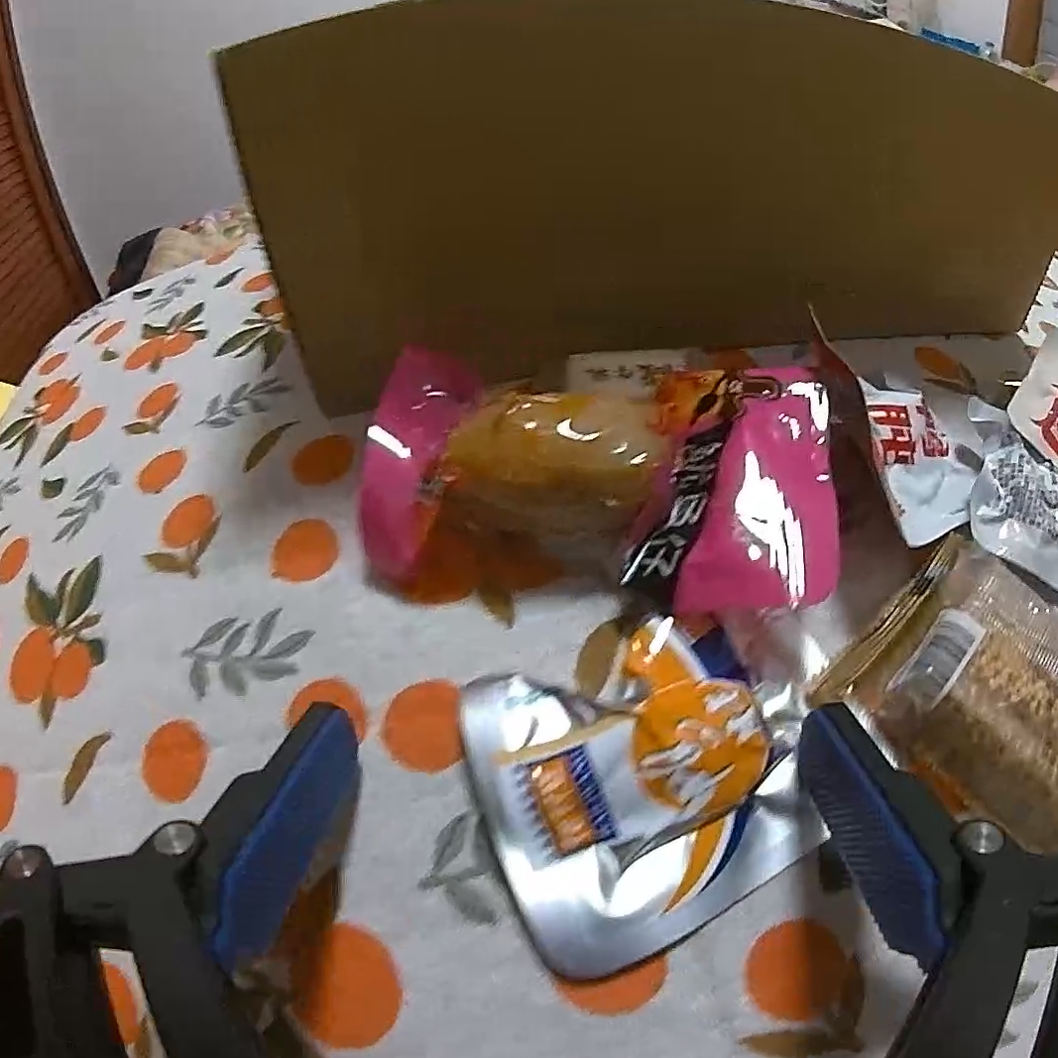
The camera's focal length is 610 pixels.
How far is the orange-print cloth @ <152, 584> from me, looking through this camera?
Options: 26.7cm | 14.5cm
14.5cm
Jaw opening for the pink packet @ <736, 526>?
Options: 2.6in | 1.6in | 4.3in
1.6in
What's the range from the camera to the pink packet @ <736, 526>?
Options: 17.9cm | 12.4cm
12.4cm
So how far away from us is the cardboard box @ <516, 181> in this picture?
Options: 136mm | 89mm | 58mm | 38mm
136mm
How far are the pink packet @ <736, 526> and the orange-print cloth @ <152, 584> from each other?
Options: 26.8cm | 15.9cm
15.9cm
